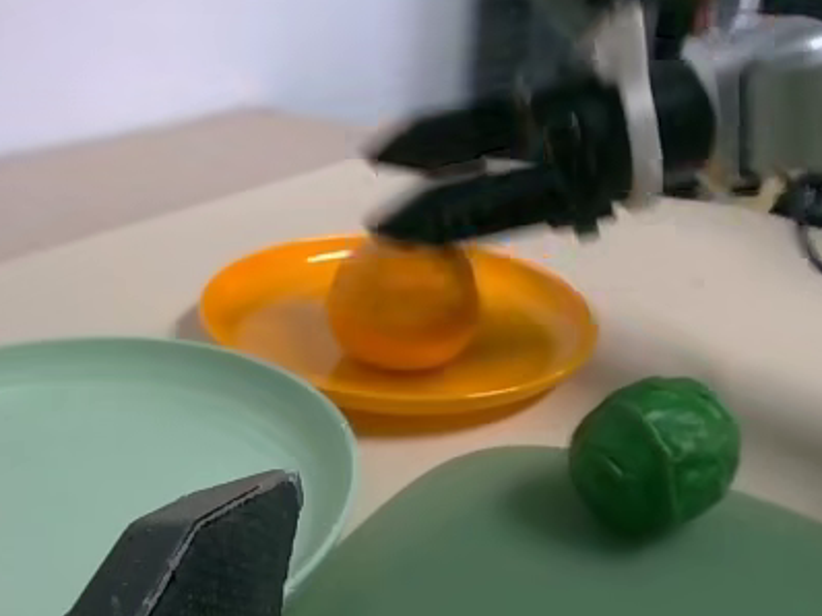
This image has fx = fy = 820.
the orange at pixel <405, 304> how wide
Approximately 6.9 cm.

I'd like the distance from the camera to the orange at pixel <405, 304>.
36.0 cm from the camera.

